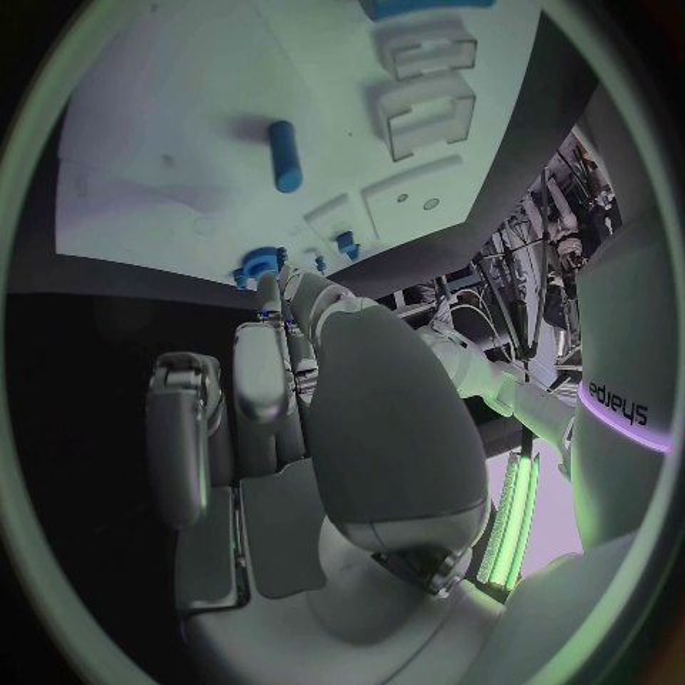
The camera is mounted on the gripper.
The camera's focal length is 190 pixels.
Which is more close to camera, pixel 443,173 or pixel 418,194? pixel 443,173
What is the distance between the camera and pixel 251,239? In inches, please. around 7.9 in
In this picture, how far from the camera is pixel 251,207? In inches, please. around 6.1 in
So how far away from us is pixel 237,221 in this picture? In inches, please. around 6.5 in
Which is nearer to the camera, would you say: pixel 346,229 or pixel 377,193? pixel 377,193
Estimate how far pixel 346,229 lies from pixel 443,173 in the physical scene. In inches, please. around 5.0 in
